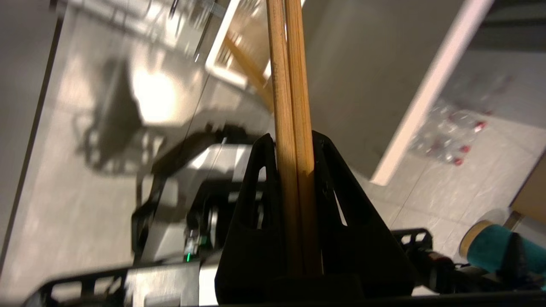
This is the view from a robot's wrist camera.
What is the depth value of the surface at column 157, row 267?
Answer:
approx. 435mm
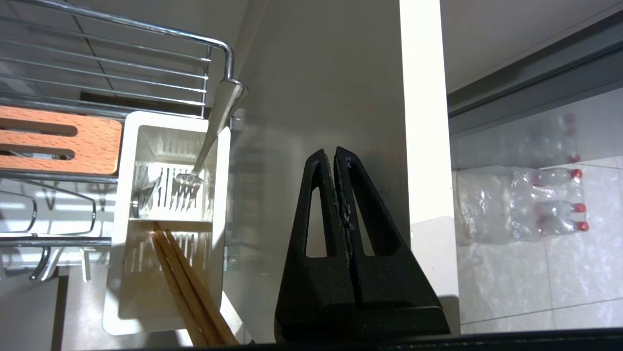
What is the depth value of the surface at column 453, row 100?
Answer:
approx. 684mm
